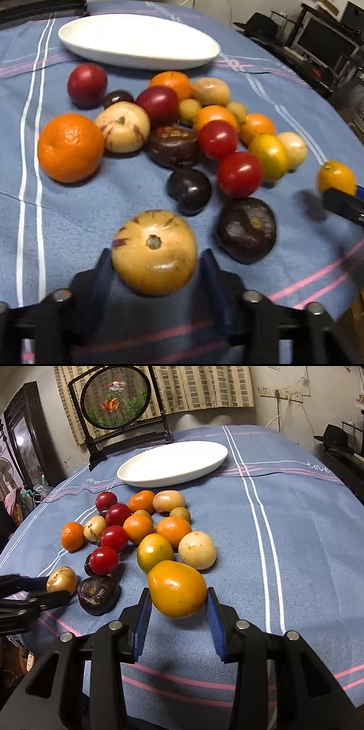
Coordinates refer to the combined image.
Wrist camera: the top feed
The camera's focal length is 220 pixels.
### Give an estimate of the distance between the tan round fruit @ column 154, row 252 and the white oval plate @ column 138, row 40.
362 millimeters.

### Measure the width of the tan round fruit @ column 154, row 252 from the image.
43 millimeters.

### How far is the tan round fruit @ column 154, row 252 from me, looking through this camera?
104 millimeters.

